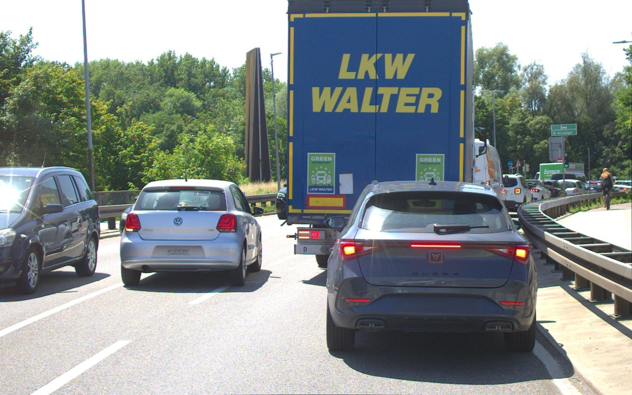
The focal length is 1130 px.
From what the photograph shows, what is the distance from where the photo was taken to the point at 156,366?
883cm

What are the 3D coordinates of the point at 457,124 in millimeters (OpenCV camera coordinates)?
(2019, -955, 15825)

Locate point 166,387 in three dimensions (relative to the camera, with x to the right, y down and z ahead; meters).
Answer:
(-1.05, 1.37, 8.03)

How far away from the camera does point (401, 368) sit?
8.85 meters

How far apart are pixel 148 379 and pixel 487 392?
246 cm

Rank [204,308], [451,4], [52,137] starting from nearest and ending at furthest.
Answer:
[204,308] → [451,4] → [52,137]

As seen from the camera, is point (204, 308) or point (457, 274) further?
point (204, 308)

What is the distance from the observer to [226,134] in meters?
50.5

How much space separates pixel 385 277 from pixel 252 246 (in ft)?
22.8

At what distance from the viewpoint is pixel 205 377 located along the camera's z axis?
8.41 meters

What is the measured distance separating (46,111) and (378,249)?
30915mm

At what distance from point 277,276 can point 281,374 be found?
8.26m

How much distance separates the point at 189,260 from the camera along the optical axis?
14597mm

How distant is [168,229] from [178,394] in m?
7.10

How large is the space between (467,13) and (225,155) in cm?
3380

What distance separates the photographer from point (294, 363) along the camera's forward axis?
358 inches

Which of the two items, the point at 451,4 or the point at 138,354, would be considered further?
the point at 451,4

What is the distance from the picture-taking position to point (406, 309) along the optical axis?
821 centimetres

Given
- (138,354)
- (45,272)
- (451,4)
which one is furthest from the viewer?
(451,4)

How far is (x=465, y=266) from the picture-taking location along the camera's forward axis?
337 inches

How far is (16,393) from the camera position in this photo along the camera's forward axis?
780cm

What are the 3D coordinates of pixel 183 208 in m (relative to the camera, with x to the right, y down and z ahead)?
(-1.69, 0.19, 14.60)

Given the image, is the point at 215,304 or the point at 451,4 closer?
the point at 215,304
